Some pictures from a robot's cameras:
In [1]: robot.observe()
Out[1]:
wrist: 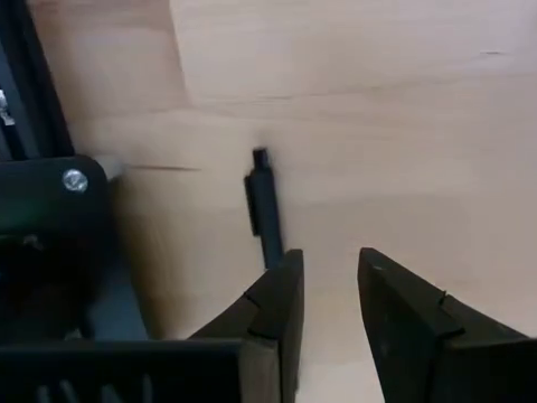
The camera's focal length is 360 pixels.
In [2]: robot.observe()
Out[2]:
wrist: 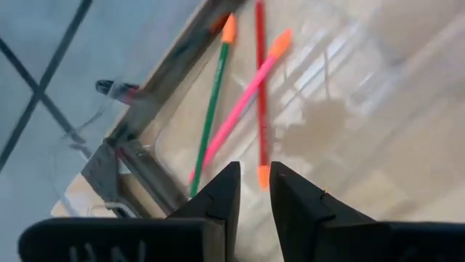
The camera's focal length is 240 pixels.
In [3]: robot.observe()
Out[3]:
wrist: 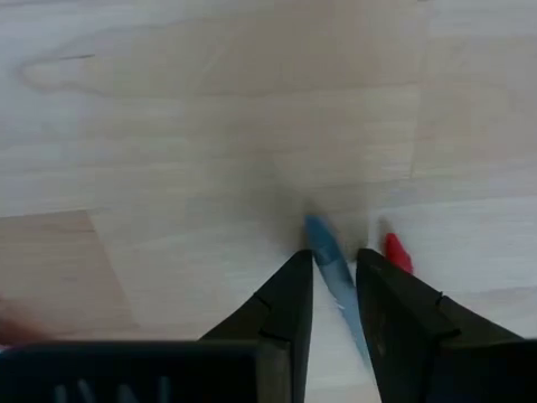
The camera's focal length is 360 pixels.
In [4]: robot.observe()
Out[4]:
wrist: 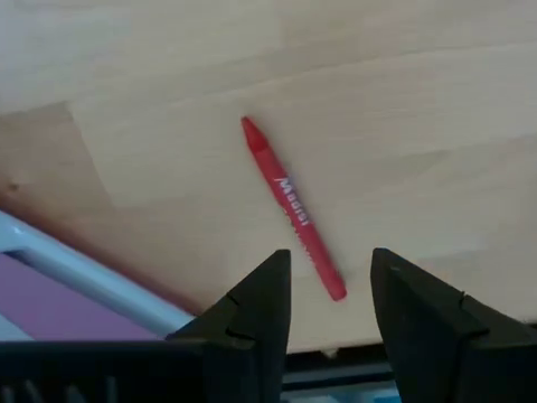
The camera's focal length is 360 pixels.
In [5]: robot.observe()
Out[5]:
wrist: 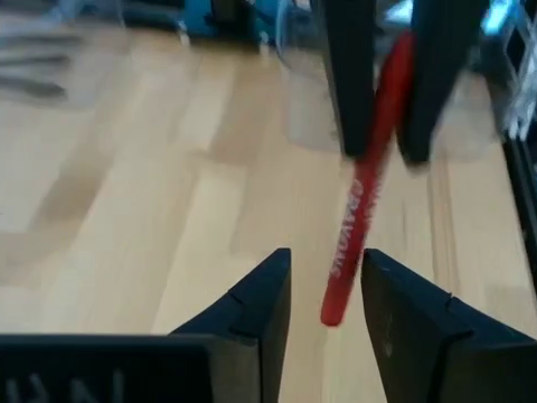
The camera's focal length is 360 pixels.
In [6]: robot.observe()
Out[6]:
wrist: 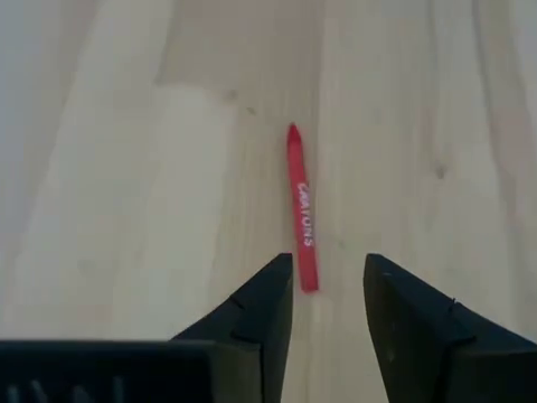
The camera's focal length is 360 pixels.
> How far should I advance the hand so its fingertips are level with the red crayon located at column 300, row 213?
The forward offset of the red crayon located at column 300, row 213 from the gripper's fingertips along the gripper's axis is 7.2 centimetres.
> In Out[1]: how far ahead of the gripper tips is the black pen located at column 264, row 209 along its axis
Moving straight along its axis, the tool tip reaches the level of the black pen located at column 264, row 209 after 6.0 centimetres.
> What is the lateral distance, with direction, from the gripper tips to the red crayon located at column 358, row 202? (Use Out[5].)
Seen from the wrist camera, the red crayon located at column 358, row 202 is offset from the fingertips by 0.7 centimetres right.
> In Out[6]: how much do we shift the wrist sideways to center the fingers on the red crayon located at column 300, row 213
Measured sideways from the fingers, the position of the red crayon located at column 300, row 213 is 0.8 centimetres left.
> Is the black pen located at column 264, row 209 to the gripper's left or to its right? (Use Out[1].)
For alignment with the black pen located at column 264, row 209, the direction of travel is left.
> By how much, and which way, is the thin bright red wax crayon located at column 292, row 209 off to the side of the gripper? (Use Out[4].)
Lining my fingers up with the thin bright red wax crayon located at column 292, row 209 takes a sideways move of 1.1 centimetres left.
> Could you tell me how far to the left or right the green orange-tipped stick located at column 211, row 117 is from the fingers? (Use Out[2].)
Relative to the jaws, the side-to-side position of the green orange-tipped stick located at column 211, row 117 is 3.4 centimetres left.
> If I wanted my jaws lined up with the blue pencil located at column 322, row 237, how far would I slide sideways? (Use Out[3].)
Compared with the fingertips, the blue pencil located at column 322, row 237 sits off to the side by 0.2 centimetres left.
